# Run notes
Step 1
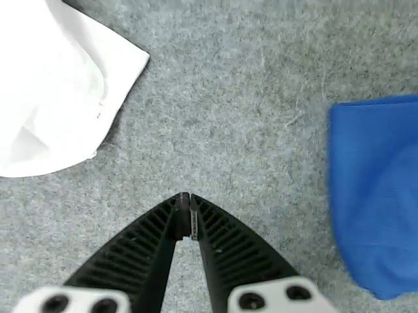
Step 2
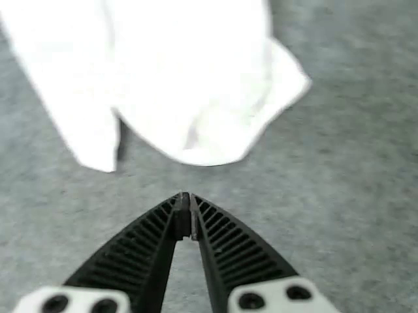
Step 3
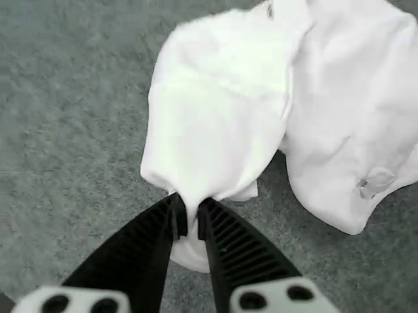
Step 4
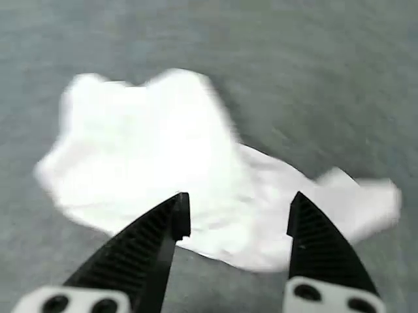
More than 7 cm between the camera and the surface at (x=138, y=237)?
yep

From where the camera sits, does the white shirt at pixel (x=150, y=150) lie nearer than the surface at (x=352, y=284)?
nope

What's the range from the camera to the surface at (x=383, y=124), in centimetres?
Roughly 31.1 cm from the viewpoint.

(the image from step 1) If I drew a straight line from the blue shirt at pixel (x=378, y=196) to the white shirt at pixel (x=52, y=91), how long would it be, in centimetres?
Straight line: 24.9 cm.

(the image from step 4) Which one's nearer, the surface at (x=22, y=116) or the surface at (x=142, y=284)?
The surface at (x=142, y=284) is closer to the camera.

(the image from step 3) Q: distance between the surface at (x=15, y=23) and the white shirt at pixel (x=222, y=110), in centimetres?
Close to 22.7 cm.

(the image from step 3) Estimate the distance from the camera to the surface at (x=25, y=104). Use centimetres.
26.9 cm, roughly.

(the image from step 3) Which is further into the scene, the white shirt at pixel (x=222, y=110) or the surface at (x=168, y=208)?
The more distant is the white shirt at pixel (x=222, y=110).

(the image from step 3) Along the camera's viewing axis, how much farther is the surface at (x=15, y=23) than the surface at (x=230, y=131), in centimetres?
Looks like 11.4 cm.

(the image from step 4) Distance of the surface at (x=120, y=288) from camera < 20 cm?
yep

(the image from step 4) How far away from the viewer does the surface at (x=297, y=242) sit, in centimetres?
Approximately 9.7 cm.

